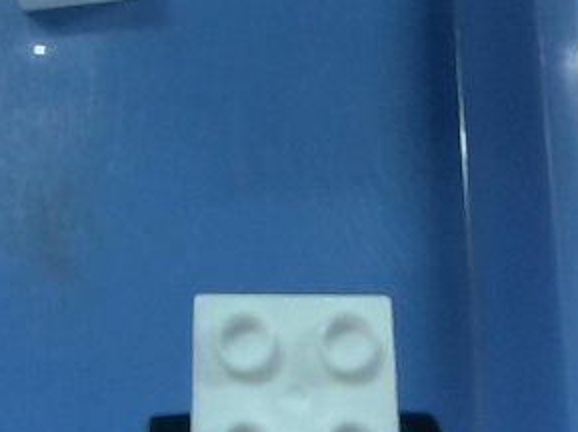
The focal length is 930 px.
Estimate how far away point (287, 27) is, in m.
0.26
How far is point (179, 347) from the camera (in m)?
0.23
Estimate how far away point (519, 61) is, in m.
0.24
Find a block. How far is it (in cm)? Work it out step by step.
Pixel: (295, 419)
Edge pixels: (193, 401), (397, 401)
Size in pixels = 397 - 193 = 204 px
True size: about 3.1 cm
Distance from the camera = focal length * true size / size in pixels = 930 * 3.1 / 204 = 14.1 cm
